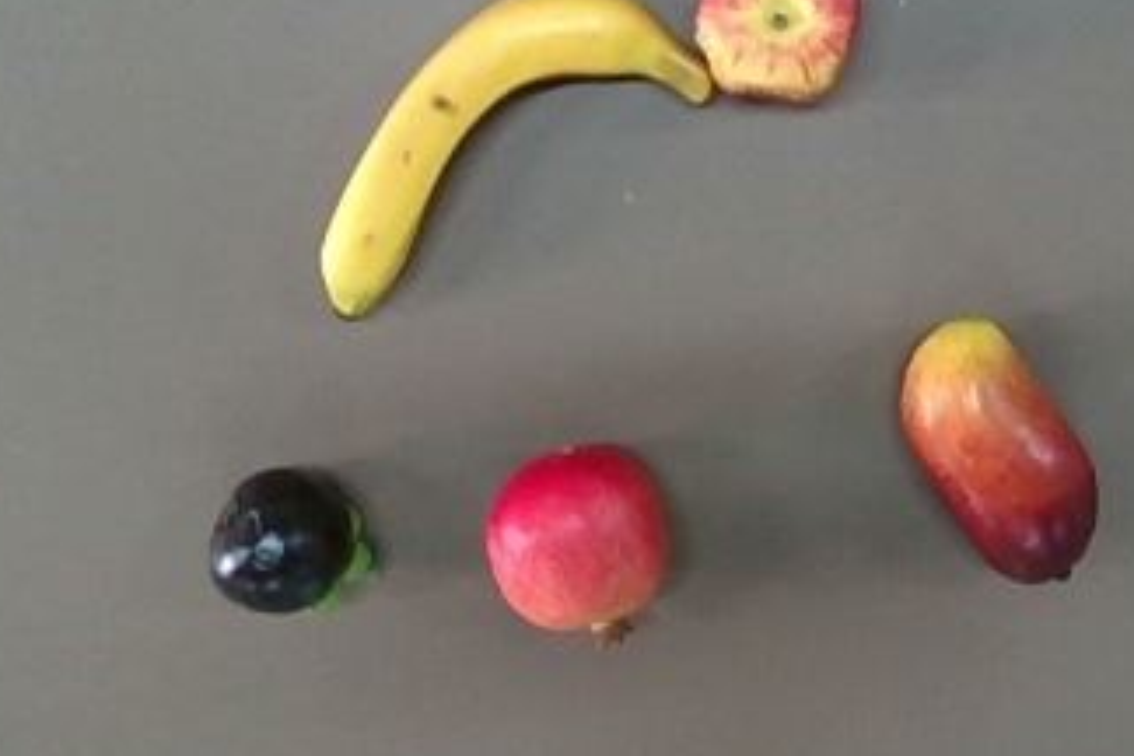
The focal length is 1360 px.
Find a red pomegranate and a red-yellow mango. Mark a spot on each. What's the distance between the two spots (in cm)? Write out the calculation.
Red pomegranate: at (579, 537), depth ≈ 55.7 cm
Red-yellow mango: at (999, 449), depth ≈ 56.3 cm
Offset across the image ≈ 17.7 cm
Depth offset = 56.3 - 55.7 = 0.6 cm
Distance = √(offset across the image² + depth offset²) = √(17.7² + 0.6²) = 17.7 cm
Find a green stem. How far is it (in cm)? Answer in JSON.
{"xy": [358, 568], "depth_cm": 60.9}
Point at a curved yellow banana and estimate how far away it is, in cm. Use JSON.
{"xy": [460, 117], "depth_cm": 55.0}
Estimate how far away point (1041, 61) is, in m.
0.58
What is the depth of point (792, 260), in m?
0.60
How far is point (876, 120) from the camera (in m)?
0.58
